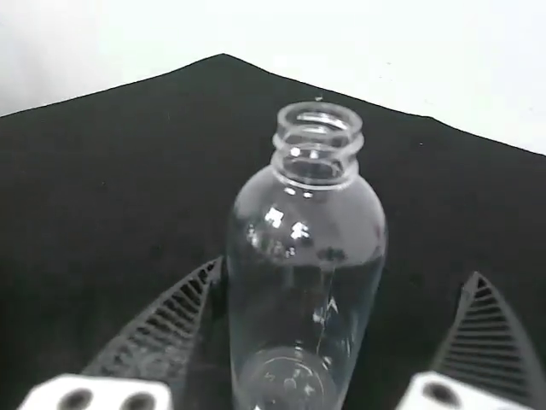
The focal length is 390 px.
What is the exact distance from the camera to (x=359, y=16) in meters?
0.40

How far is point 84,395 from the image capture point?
7.4 centimetres

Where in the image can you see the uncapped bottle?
[307,248]

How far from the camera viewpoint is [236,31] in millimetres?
496

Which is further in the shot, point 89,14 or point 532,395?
point 89,14

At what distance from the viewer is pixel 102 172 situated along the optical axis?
0.31m

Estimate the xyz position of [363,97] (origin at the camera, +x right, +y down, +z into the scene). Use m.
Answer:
(0.107, -0.115, 0.438)

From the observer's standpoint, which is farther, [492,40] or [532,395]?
[492,40]

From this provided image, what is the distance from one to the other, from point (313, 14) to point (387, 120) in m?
0.15

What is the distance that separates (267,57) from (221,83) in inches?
3.63

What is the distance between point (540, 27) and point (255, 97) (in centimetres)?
25.8

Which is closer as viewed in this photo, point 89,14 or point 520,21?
point 520,21

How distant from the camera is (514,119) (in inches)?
14.22

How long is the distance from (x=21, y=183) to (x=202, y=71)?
0.779 ft

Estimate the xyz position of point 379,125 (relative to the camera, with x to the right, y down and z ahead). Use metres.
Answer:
(0.108, -0.072, 0.377)

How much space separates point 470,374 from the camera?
7.9cm

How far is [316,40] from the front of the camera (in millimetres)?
439

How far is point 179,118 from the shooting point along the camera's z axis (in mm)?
371
